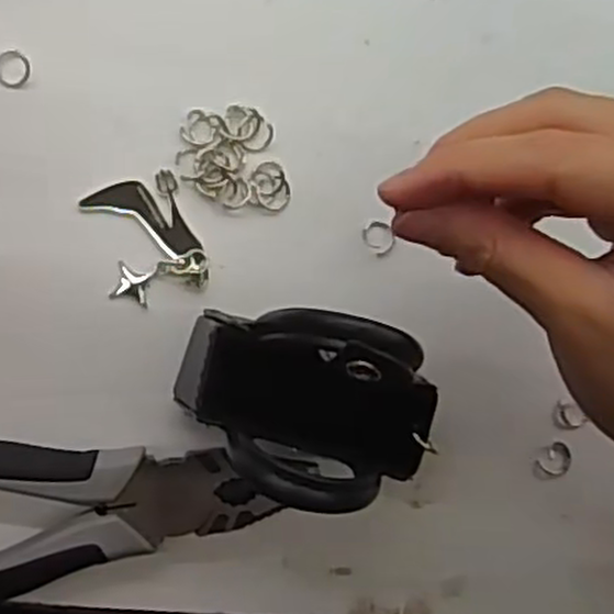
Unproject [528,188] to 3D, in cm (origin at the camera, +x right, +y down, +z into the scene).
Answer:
(5.3, -2.9, 21.3)

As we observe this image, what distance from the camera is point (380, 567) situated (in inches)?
12.14

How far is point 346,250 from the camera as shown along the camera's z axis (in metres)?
0.309

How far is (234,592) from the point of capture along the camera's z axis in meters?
0.297

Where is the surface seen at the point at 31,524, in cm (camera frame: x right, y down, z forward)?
(-9.9, 7.8, 28.6)

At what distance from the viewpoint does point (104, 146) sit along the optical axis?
29.2 cm

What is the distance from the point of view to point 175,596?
29.2cm

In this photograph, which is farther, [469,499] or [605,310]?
[469,499]

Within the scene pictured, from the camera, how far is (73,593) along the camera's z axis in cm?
28.5

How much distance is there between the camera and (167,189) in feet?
0.970

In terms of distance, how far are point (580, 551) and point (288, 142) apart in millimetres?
189

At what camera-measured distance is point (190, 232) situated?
29.6cm

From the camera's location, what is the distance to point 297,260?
0.306 m

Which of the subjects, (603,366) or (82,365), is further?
(82,365)

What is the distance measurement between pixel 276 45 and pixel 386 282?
0.309 feet

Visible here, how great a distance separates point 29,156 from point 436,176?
14.8 centimetres

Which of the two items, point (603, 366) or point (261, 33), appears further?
point (261, 33)

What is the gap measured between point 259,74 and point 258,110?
0.013 meters

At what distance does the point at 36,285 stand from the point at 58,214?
0.086 feet

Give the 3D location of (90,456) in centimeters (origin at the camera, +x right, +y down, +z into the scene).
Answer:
(-7.5, 5.1, 27.7)

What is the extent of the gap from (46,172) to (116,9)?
63 millimetres
